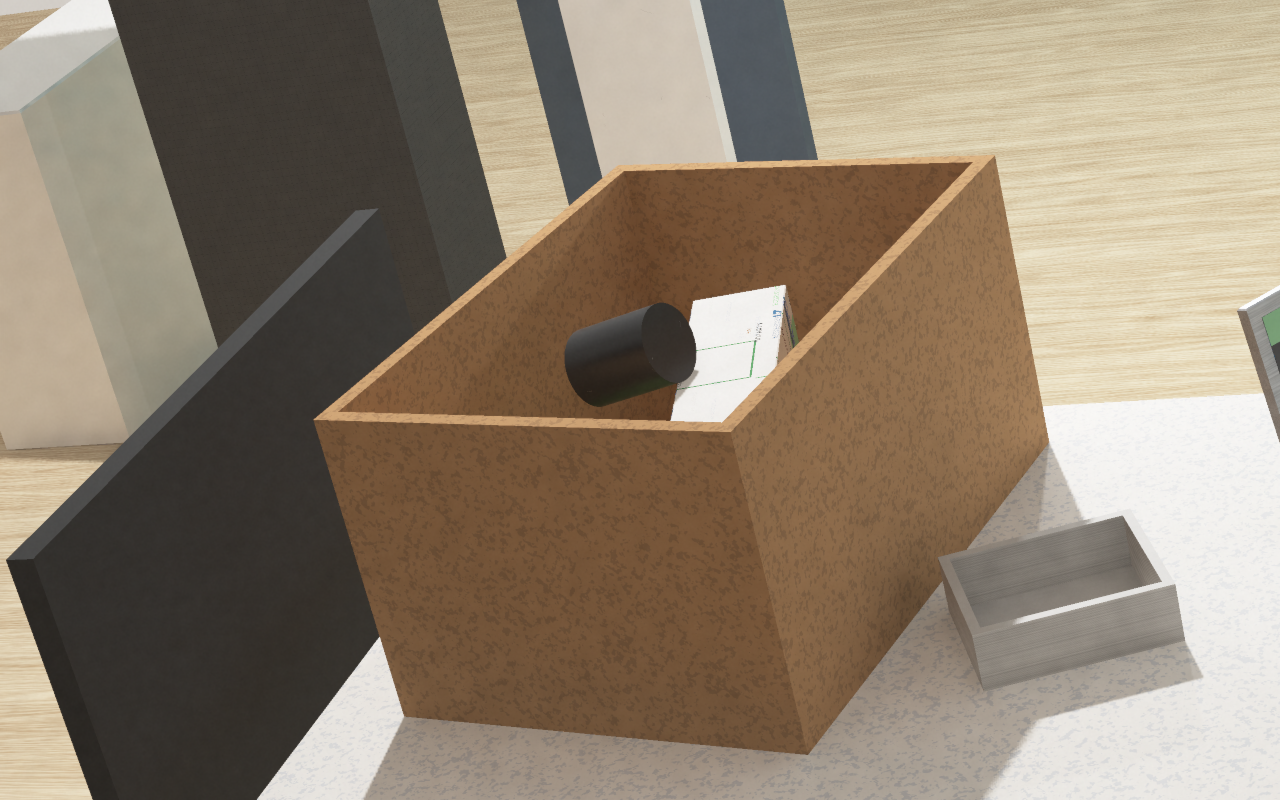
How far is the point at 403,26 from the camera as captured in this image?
4038mm

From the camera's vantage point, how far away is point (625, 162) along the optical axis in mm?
3474

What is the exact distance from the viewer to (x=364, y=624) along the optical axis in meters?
2.146

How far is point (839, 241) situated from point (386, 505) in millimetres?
412

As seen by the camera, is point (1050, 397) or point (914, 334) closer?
point (914, 334)

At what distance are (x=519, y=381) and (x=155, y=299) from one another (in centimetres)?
279.5

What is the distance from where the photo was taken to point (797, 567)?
171.3cm

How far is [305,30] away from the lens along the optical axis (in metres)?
3.998

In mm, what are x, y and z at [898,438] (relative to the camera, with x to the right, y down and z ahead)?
(164, 24, 1825)

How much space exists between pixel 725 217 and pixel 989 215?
214 mm

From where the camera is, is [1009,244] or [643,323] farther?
[1009,244]

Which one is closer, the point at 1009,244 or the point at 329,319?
the point at 1009,244

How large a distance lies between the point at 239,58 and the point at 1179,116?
1666 mm

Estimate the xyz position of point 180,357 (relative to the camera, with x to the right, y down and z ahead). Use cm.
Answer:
(-75.7, -7.0, 473.4)

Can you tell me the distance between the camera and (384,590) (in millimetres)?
1838

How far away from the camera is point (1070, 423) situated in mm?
2049

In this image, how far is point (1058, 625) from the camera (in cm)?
173.6
